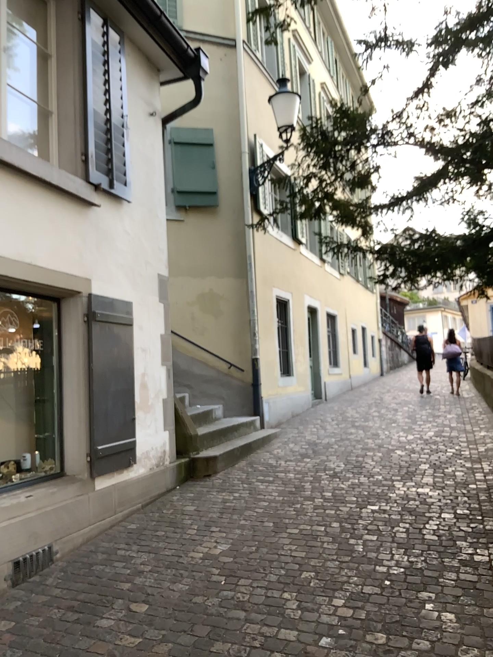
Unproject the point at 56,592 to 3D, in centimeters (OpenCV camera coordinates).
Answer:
(-114, 159, 330)

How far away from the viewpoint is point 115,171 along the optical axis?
478cm

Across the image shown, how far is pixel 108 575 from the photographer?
352cm

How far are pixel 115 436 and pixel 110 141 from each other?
2.50 m

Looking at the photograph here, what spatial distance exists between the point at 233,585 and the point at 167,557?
2.11ft

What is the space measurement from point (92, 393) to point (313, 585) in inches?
86.2

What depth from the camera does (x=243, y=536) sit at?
13.4 feet

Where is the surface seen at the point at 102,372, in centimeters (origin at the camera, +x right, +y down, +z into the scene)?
(-117, 37, 447)

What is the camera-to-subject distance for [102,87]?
4.75 m

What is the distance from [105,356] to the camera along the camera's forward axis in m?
4.51

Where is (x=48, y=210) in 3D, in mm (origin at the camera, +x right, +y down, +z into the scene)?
(-1459, -853, 4062)

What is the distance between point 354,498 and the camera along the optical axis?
490cm

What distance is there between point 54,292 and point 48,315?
0.60ft

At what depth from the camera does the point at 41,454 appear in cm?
430

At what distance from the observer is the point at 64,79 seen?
4.52 meters

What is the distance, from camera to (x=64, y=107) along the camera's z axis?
4.51 meters

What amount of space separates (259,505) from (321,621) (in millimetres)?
1920
